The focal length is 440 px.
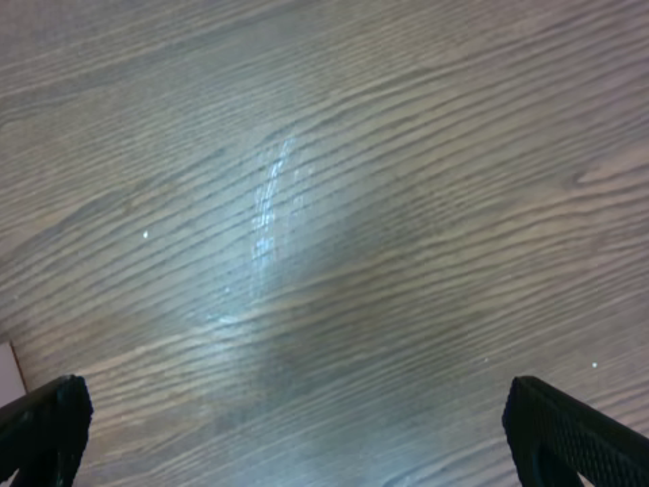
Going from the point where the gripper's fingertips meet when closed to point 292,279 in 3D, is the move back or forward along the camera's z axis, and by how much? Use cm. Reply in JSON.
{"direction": "forward", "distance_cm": 23.9}

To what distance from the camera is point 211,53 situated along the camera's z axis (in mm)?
331

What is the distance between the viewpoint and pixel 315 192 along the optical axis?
0.335 m

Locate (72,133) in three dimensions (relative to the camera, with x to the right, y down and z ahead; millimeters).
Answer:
(-196, -86, 324)

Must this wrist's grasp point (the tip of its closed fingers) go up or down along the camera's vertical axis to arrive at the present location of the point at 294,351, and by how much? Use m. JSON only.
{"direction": "down", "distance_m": 0.047}

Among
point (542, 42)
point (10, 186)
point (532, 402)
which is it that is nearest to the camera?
point (532, 402)

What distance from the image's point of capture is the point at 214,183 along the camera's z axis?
0.330 metres

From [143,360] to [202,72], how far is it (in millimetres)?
226

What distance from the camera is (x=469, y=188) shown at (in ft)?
1.121

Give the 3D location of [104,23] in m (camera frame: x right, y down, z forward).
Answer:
(-0.171, -0.171, 0.326)

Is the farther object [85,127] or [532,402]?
[85,127]

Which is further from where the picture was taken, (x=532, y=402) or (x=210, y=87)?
(x=210, y=87)

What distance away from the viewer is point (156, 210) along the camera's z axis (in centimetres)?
32.8

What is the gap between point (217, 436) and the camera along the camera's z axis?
0.330 m

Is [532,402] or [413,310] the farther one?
[413,310]

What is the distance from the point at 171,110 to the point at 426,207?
8.25 inches

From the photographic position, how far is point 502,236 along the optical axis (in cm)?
34.3

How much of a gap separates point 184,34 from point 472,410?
14.28 inches

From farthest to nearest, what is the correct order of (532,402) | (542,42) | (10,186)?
1. (542,42)
2. (10,186)
3. (532,402)

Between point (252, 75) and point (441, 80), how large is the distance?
0.145 m

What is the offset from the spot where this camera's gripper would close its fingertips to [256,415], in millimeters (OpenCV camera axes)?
(-45, 97, 237)

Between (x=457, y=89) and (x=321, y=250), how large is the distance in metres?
0.161

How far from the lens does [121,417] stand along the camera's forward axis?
1.069 ft

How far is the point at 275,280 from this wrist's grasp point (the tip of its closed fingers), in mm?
240

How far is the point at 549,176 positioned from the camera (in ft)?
1.132

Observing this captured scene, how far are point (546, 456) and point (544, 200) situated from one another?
0.297m

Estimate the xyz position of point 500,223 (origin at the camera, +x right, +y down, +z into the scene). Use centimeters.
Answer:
(13.3, -1.5, 34.3)
